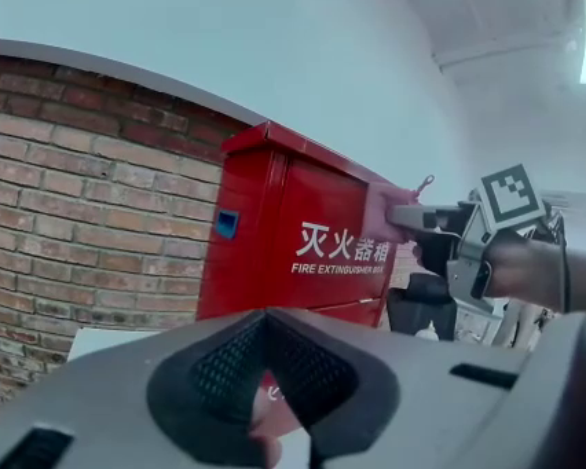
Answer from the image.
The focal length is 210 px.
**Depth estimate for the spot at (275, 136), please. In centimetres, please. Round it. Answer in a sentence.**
The spot at (275, 136) has a depth from the camera of 20 cm.

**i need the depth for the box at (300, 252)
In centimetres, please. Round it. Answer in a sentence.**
In camera coordinates, the box at (300, 252) has a depth of 26 cm.

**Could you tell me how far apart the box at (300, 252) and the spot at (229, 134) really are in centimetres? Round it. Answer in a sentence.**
The vector from the box at (300, 252) to the spot at (229, 134) has a length of 49 cm.

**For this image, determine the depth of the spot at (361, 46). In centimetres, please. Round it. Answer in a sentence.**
In camera coordinates, the spot at (361, 46) has a depth of 68 cm.

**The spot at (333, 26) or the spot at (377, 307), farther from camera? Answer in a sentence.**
Ranking the spot at (333, 26) and the spot at (377, 307) by depth, the farther comes out as the spot at (333, 26).

